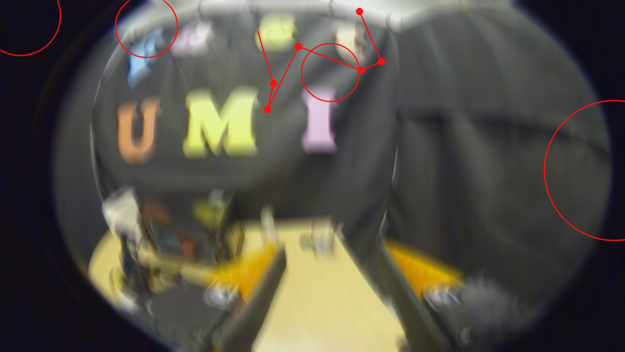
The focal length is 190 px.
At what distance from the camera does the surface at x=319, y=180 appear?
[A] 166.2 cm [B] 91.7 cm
B
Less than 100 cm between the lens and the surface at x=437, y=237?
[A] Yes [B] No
A
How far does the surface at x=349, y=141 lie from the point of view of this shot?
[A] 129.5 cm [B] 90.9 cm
B
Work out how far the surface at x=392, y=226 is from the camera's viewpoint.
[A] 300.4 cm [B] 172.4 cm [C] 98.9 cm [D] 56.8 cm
C
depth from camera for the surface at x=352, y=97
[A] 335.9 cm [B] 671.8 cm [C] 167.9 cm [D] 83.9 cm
D
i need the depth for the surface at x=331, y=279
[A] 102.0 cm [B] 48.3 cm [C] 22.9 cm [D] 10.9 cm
B
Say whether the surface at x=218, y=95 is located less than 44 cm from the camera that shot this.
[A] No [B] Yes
A
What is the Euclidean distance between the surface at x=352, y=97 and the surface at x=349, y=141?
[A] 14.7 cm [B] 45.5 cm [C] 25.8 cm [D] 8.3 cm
C
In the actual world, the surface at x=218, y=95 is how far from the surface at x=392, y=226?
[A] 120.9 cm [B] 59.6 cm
A
